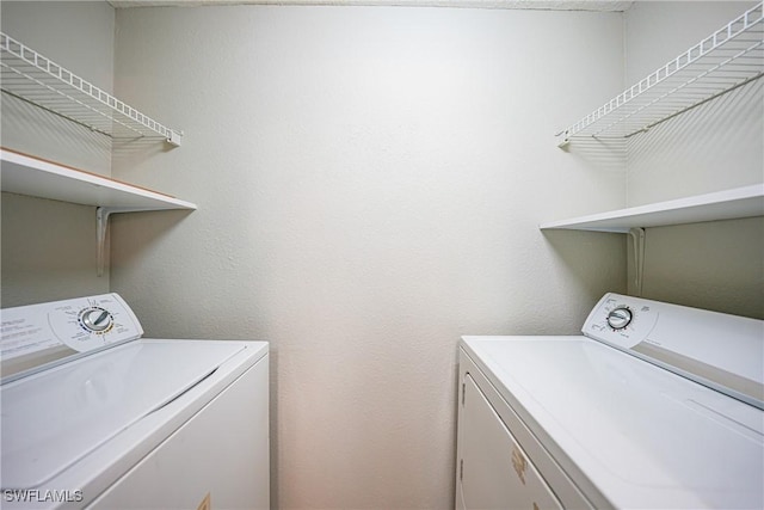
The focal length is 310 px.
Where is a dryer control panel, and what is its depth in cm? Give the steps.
Pixel: (687, 343)
Edges: (591, 312), (763, 369)
Size in pixels = sqrt((763 - 591)**2 + (369 - 312)**2) = 181 px
Physical size ~ 40.3 cm
Depth = focal length * physical size / size in pixels = 310 * 40.3 / 181 = 69.0 cm
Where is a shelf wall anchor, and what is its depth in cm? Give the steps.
Pixel: (104, 227)
Edges: (98, 275), (116, 207)
Size in pixels = sqrt((116 - 98)**2 + (275 - 207)**2) = 70 px
Physical size ~ 21.8 cm
Depth = focal length * physical size / size in pixels = 310 * 21.8 / 70 = 96.5 cm
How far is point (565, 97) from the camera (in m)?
1.007
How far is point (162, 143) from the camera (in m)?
1.008
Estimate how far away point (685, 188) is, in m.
0.839
